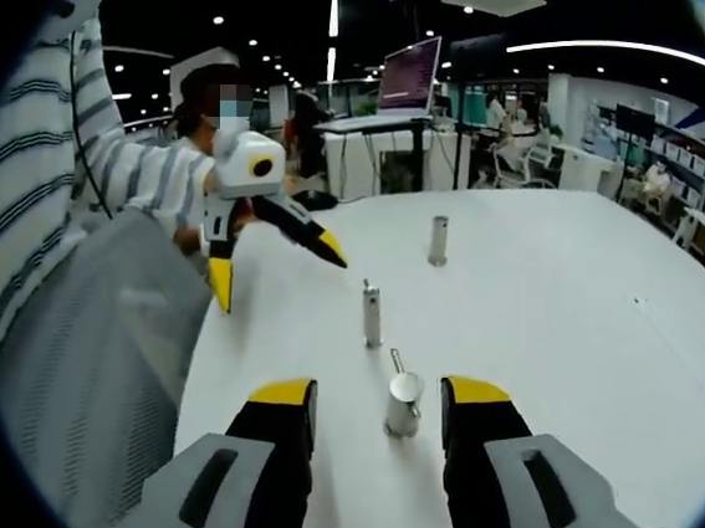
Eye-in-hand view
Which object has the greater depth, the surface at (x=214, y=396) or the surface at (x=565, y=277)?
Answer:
The surface at (x=565, y=277).
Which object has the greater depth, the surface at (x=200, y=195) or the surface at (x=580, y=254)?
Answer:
The surface at (x=580, y=254).
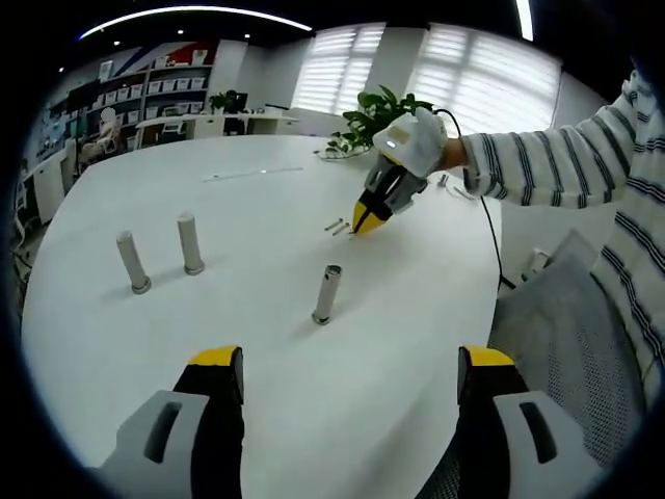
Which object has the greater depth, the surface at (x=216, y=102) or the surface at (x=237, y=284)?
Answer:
The surface at (x=216, y=102).
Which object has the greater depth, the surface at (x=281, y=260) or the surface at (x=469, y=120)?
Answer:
The surface at (x=469, y=120).
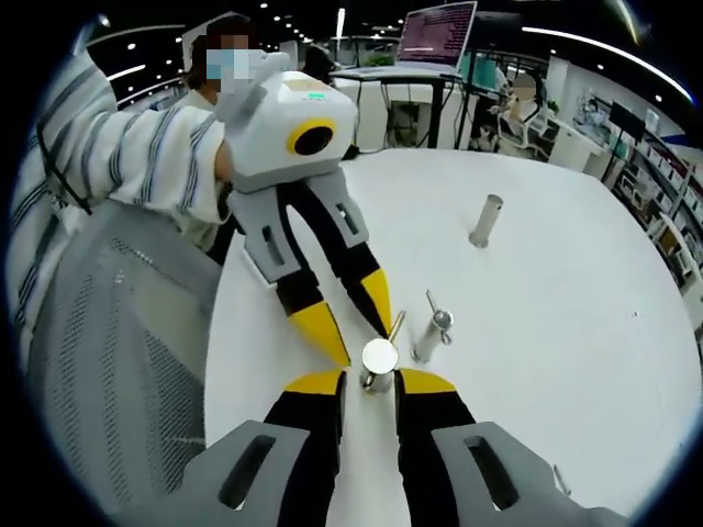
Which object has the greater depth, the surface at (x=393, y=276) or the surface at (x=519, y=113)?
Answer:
The surface at (x=519, y=113).
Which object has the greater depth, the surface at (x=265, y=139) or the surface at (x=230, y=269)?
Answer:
The surface at (x=230, y=269).
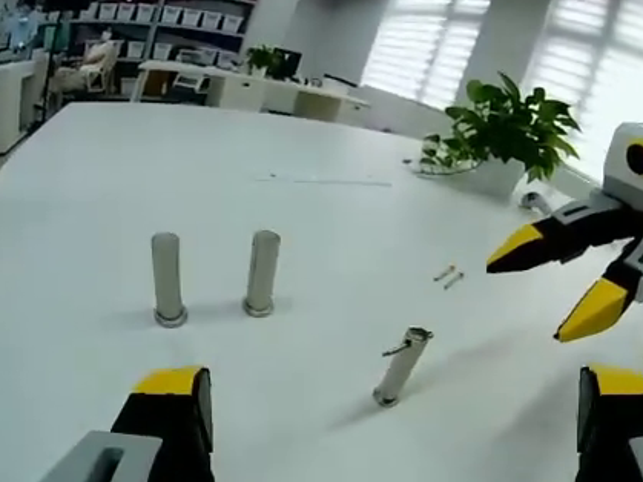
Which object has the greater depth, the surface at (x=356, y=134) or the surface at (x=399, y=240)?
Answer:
The surface at (x=356, y=134).
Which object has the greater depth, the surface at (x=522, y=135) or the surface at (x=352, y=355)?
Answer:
The surface at (x=522, y=135).
